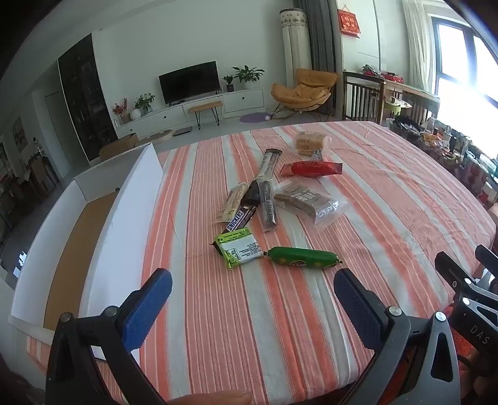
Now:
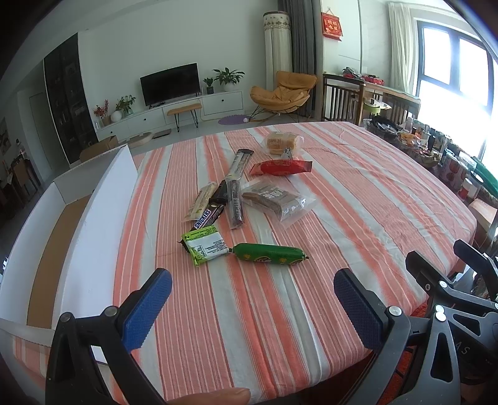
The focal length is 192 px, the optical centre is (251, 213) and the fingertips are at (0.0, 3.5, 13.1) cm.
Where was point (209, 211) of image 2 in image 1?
[242, 212]
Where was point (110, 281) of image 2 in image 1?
[136, 282]
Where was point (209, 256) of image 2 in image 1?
[243, 259]
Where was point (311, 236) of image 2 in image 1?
[343, 240]
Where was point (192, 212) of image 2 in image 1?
[224, 214]
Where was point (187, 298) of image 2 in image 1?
[220, 302]
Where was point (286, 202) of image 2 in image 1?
[319, 204]
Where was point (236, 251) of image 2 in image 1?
[271, 254]
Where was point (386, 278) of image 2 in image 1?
[413, 283]
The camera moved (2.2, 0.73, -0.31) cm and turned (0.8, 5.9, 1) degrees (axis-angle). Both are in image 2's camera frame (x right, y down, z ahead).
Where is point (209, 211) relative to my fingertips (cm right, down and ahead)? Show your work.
In image 1: (242, 212)
Lens distortion: small
Without the rotation = (242, 212) rotated by (-0.8, -5.9, -1) degrees = (222, 215)
Shift in x = 222 - 209 = 13 px
Pixels from centre = 222 - 251 = -29 px
Depth = (focal length * move right - pixels from centre * move ahead) / shift = (192 * 2.2 - (-29) * (-0.31)) / 13 = (422.4 - 8.99) / 13 = 413.41 / 13 = 31.8 cm
Right of the camera ≈ -7.0 cm
Down from the camera ≈ -0.5 cm
Offset = (right, down, depth) - fingertips = (-7.0, -0.5, 31.8) - (0.0, 3.5, 13.1) = (-7.0, -4.0, 18.7) cm
If I closed now, would that point be between the fingertips? no
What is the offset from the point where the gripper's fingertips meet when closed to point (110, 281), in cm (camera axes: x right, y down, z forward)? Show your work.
In image 1: (136, 282)
Lens distortion: too large to triangulate
Estimated depth ≈ 22.1 cm
Right of the camera ≈ -21.7 cm
Down from the camera ≈ 10.3 cm
Offset = (right, down, depth) - fingertips = (-21.7, 10.3, 22.1) - (0.0, 3.5, 13.1) = (-21.7, 6.8, 9.0) cm
If I closed now, would that point be between the fingertips? no
